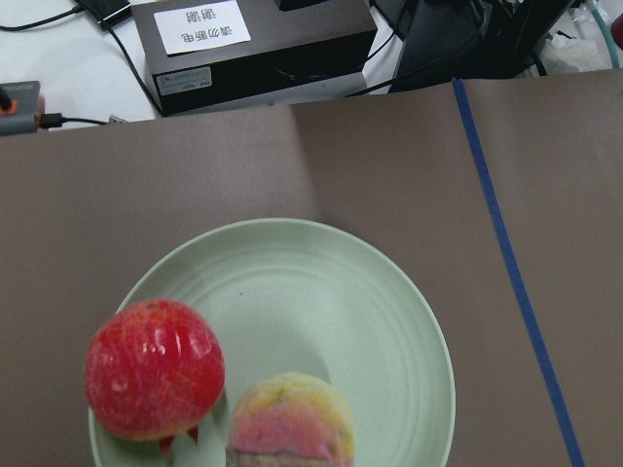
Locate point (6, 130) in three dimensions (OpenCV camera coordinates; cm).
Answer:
(-27.3, -9.1, 40.0)

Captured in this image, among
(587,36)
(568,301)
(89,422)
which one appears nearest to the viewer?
(89,422)

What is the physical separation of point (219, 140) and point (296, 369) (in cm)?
18.6

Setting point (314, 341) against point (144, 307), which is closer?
point (144, 307)

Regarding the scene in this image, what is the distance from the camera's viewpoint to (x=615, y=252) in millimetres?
380

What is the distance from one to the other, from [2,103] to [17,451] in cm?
30.2

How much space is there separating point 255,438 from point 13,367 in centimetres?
17.7

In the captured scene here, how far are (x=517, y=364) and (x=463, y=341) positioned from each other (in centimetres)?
4.5

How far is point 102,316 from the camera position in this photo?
1.014ft

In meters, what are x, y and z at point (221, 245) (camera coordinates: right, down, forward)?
(-0.063, 0.010, 0.313)

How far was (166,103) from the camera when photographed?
0.444 meters

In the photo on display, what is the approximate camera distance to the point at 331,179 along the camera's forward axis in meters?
0.363

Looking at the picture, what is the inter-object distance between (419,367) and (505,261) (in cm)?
12.1

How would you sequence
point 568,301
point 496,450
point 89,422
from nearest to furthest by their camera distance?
point 89,422 < point 496,450 < point 568,301

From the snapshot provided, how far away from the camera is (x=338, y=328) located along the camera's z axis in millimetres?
323

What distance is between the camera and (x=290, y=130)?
37.1 cm

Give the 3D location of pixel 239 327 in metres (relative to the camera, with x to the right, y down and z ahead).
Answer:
(-0.050, 0.067, 0.314)

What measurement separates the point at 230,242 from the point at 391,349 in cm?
13.7

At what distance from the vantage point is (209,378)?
24.8 cm

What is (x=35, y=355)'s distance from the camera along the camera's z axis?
296 mm

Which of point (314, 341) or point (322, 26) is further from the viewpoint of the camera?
point (322, 26)

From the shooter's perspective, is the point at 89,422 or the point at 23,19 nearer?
the point at 89,422

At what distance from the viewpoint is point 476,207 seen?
374mm
